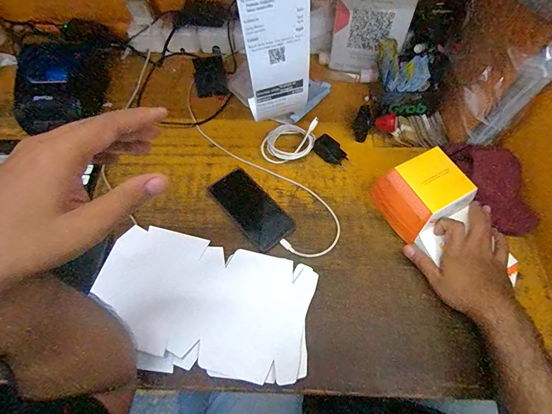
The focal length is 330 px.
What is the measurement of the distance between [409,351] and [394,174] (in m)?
0.253

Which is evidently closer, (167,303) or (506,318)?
(506,318)

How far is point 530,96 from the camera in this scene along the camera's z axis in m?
0.498

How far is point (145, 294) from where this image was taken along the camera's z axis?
19.16 inches

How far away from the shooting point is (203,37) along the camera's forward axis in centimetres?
76.2

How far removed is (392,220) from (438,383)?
233 millimetres

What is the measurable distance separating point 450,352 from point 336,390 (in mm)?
160

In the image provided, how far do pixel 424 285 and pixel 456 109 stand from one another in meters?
0.315

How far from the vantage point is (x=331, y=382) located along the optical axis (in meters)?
0.442

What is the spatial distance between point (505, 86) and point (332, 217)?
0.328m

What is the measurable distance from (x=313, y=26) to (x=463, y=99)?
362 millimetres

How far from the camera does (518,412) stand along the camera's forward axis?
0.357 m

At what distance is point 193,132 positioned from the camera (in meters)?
0.658

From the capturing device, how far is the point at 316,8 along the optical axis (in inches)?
27.21

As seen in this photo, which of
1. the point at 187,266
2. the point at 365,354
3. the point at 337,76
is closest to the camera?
the point at 365,354

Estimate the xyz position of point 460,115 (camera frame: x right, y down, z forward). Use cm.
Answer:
(32.2, -15.9, 57.0)

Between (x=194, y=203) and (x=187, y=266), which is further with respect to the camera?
(x=194, y=203)

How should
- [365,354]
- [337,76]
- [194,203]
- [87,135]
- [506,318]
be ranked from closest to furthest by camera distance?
[87,135] < [506,318] < [365,354] < [194,203] < [337,76]

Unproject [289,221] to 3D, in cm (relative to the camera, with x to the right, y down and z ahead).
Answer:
(2.4, 2.5, 55.8)

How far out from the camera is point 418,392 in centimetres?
43.0

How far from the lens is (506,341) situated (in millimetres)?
379

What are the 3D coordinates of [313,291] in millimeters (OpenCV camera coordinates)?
(56, 127, 491)

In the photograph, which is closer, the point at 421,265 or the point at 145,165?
the point at 421,265
